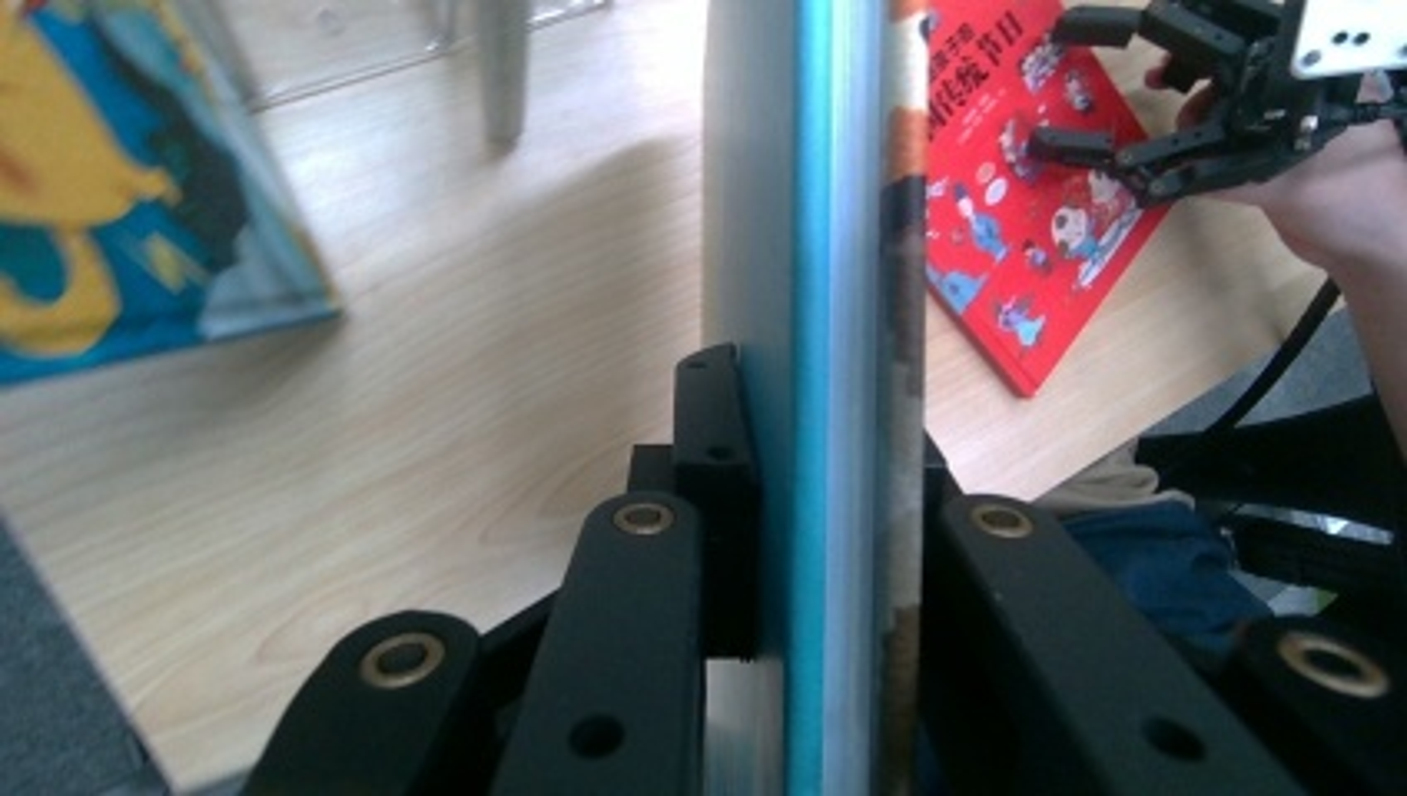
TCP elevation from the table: 22.9cm
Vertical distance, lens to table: 33.0cm
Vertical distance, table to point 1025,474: 0.0cm
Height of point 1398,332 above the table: 10.3cm
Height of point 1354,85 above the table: 13.3cm
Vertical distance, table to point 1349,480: 5.7cm
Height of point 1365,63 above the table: 14.2cm
